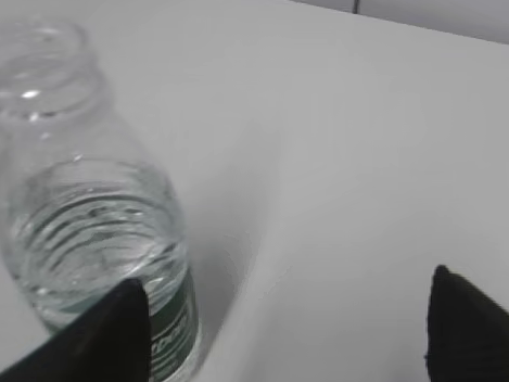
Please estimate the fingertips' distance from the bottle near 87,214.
Something like 7.4 centimeters.

